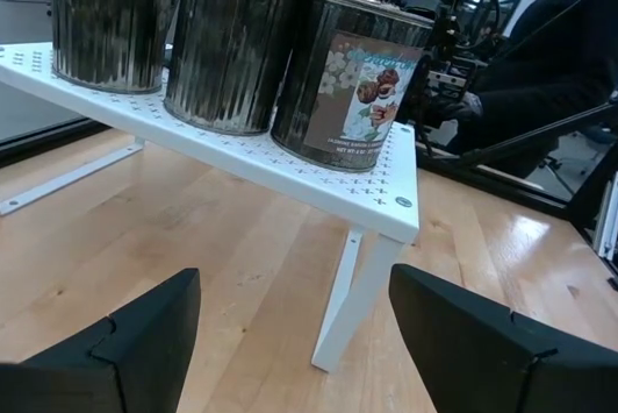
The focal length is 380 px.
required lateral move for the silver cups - left
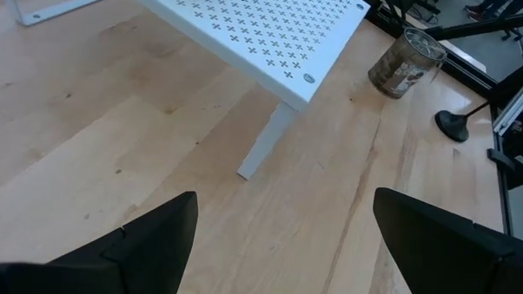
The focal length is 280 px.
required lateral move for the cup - right
